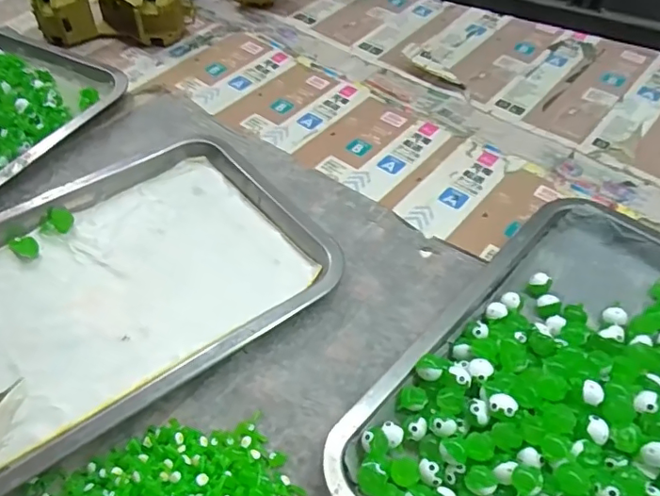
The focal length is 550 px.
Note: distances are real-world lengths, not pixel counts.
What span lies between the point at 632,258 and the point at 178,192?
0.358 meters

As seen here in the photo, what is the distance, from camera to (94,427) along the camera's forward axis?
0.978 feet

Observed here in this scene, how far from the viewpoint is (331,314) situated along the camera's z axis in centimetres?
38.4

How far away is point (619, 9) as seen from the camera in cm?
62.5

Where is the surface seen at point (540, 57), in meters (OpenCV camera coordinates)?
(0.222, -0.202, 0.615)

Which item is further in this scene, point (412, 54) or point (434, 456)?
point (412, 54)

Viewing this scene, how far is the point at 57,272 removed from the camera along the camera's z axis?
391 mm

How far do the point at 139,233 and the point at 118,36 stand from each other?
1.038 ft

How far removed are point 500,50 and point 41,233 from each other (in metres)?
0.505

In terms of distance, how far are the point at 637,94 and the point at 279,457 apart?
0.502m

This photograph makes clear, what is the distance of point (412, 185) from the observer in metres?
0.480

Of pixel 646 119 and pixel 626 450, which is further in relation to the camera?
pixel 646 119

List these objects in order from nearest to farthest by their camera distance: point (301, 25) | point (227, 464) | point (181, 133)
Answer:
1. point (227, 464)
2. point (181, 133)
3. point (301, 25)

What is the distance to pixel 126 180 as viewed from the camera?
45.0cm

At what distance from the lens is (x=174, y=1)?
581 mm

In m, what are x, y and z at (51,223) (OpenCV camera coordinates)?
(-0.220, -0.019, 0.412)

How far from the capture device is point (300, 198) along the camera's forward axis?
457 mm

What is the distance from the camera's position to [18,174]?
0.441 meters

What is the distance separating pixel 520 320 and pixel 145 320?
257 millimetres

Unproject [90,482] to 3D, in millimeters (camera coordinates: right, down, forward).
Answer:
(-135, 132, 293)

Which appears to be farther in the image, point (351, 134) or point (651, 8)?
point (651, 8)

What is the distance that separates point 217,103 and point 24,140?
0.602ft

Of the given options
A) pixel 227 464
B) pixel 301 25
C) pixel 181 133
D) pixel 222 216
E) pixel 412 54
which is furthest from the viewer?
pixel 301 25
